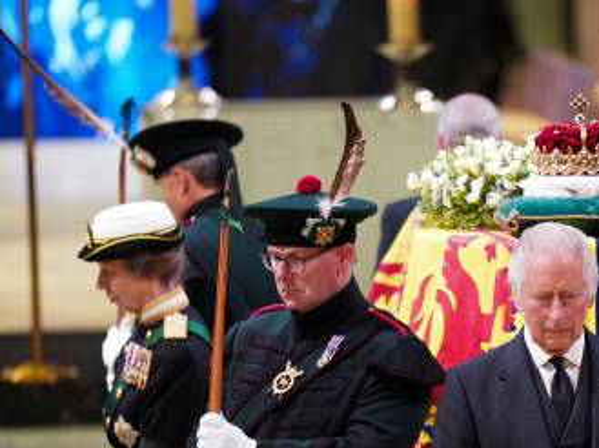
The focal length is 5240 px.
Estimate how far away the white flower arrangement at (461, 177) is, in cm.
1471.1
